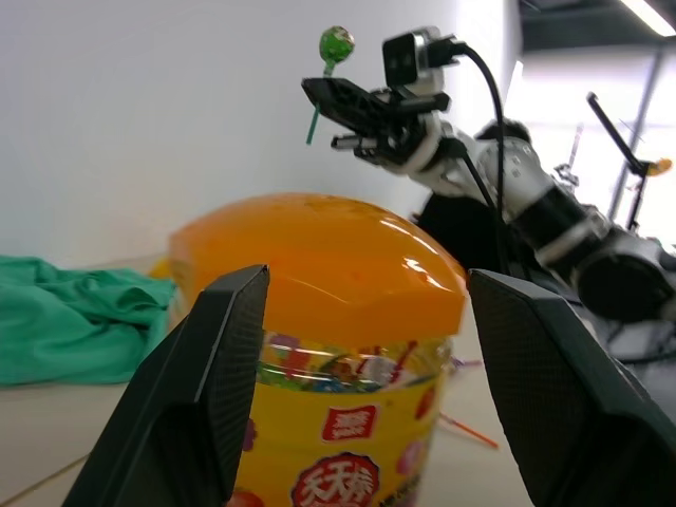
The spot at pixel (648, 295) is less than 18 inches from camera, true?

yes

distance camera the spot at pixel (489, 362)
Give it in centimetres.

9.1 centimetres

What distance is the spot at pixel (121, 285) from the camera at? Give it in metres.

0.466 metres

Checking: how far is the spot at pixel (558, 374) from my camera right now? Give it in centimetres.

6.4 centimetres

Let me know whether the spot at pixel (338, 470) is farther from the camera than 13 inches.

no

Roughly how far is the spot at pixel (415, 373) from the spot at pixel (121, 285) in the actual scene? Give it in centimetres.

41.2 centimetres

